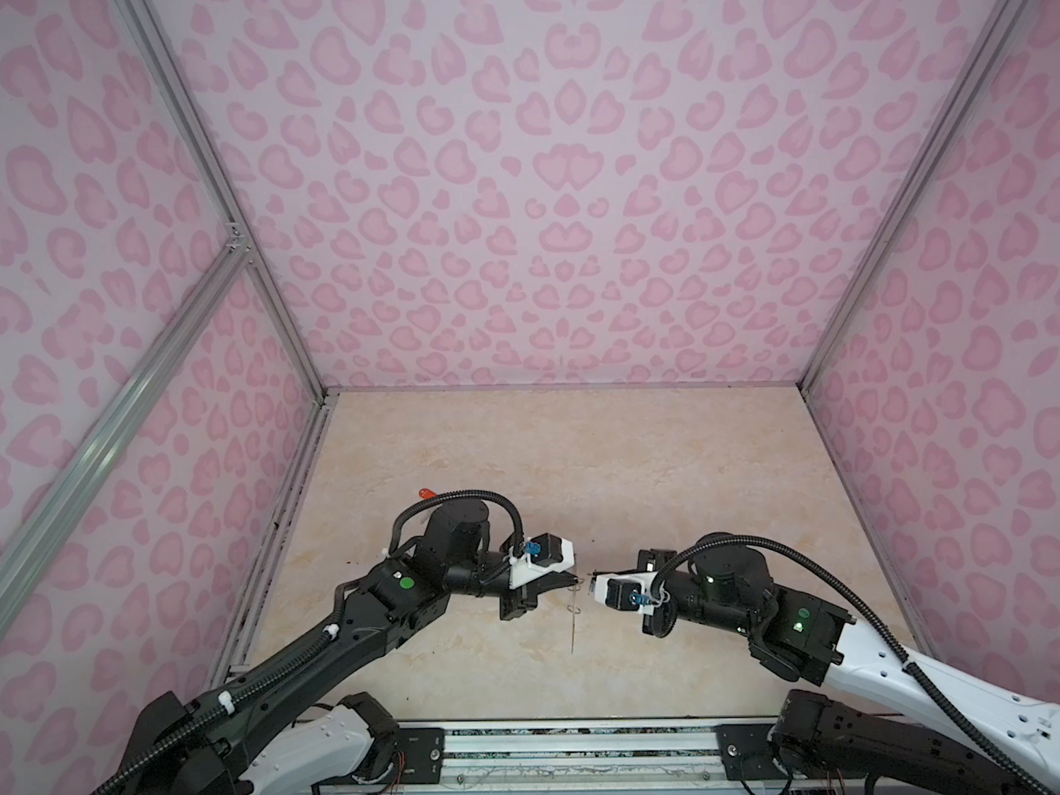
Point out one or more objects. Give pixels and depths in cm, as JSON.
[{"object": "diagonal aluminium frame bar", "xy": [233, 255], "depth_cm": 90.0}, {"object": "aluminium base rail", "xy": [656, 755], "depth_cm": 75.9}]
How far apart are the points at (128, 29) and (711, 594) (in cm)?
104.8
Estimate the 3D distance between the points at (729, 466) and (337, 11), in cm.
102.4
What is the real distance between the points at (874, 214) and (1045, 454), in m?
0.495
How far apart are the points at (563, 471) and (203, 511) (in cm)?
65.9
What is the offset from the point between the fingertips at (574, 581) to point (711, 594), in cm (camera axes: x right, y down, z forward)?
13.9, -2.8, -14.3
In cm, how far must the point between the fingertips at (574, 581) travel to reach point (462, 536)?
20.5
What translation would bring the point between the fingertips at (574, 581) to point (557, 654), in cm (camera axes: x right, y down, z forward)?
-1.7, 16.3, 14.4
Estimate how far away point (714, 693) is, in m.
0.808
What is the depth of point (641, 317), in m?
1.118
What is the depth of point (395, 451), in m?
1.122
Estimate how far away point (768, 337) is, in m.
1.158
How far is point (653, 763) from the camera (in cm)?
74.7
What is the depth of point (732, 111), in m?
0.820
